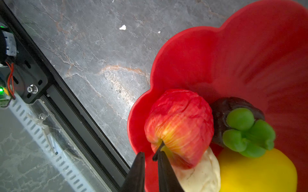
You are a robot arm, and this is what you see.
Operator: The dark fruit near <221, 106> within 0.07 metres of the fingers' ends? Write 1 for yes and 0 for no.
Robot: 0
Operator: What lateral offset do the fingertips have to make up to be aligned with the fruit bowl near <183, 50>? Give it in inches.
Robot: Best guess: 1.5 inches right.
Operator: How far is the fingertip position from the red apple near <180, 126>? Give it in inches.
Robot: It measures 1.5 inches.
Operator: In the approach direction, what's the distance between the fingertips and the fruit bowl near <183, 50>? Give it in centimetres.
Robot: Still 6.6 centimetres.
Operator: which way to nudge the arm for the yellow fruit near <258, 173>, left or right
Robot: My answer: right.
